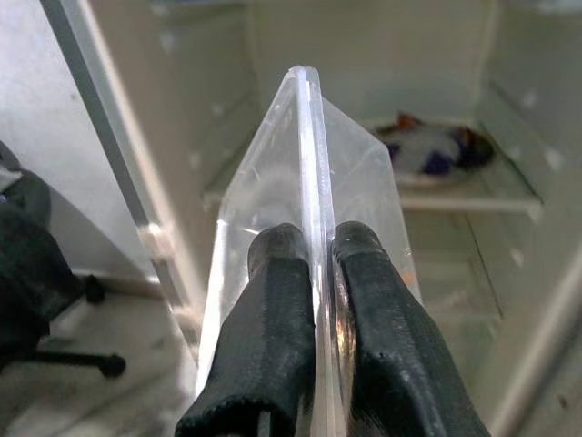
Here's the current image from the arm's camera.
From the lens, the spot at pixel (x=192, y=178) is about 42.3 centimetres away.
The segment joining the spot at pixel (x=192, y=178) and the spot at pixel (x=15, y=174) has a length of 74.7 centimetres.
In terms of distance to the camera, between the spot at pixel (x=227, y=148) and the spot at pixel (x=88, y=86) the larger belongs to the spot at pixel (x=227, y=148).
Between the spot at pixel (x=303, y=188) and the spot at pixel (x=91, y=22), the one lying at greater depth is the spot at pixel (x=91, y=22).
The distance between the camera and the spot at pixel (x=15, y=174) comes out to 90.1 centimetres.
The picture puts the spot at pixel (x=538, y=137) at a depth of 38.8 centimetres.
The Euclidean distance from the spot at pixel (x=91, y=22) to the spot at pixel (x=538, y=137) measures 43.2 centimetres.
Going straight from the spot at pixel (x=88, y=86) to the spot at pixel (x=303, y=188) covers 27.5 centimetres.
